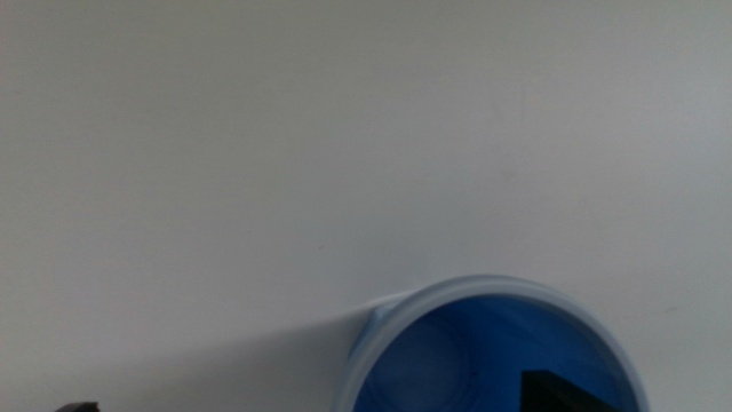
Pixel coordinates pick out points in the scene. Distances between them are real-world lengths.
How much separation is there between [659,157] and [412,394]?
0.126 meters

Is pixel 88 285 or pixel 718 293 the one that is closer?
pixel 88 285

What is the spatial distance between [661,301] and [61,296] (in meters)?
0.212

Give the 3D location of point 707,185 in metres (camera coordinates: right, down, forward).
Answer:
(0.129, -0.008, 0.196)

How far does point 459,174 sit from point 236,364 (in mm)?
101

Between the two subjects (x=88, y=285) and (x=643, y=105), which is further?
(x=643, y=105)

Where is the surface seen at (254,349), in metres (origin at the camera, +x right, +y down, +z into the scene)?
(-0.037, 0.048, 0.176)

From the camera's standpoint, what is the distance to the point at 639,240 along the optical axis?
19.4cm

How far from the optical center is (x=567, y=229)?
19.0cm

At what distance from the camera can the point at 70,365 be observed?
17.0 cm

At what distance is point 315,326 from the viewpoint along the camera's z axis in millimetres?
179

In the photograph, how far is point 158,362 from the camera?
0.566 feet

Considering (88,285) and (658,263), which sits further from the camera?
(658,263)

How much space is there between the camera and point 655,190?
194mm

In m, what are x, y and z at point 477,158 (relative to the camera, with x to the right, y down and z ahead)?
(0.040, -0.017, 0.186)

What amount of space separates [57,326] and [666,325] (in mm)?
215

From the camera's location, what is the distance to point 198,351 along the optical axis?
174 millimetres

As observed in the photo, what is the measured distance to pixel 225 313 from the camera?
0.175m

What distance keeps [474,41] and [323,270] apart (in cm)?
9.6

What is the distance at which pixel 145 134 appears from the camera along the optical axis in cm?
17.1

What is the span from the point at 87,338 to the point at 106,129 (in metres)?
0.068
